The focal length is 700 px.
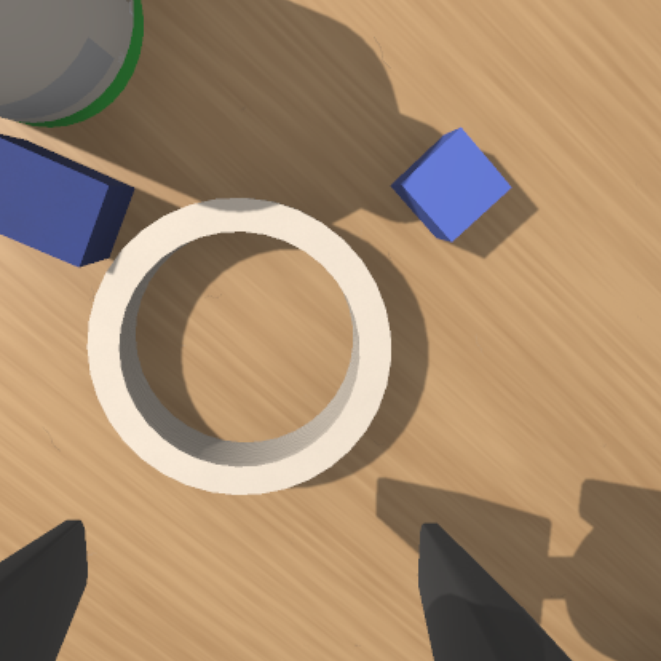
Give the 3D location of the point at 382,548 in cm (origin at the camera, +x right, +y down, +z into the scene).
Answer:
(2.0, 8.2, 26.0)

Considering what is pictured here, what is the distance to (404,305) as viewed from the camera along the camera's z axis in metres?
0.24

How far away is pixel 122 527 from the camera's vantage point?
0.829ft

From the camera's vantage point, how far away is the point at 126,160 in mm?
230

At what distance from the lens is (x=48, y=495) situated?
24.9cm

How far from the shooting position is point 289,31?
0.23m

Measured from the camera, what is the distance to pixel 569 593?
0.27 meters

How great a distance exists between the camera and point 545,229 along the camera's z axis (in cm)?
24.2

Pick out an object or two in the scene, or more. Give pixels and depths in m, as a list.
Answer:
- block (42,198): 0.197 m
- cube (451,186): 0.214 m

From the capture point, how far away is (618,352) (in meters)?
0.25

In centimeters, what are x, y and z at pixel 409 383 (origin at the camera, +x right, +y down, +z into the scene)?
(2.8, 1.9, 24.9)

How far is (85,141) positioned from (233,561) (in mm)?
158
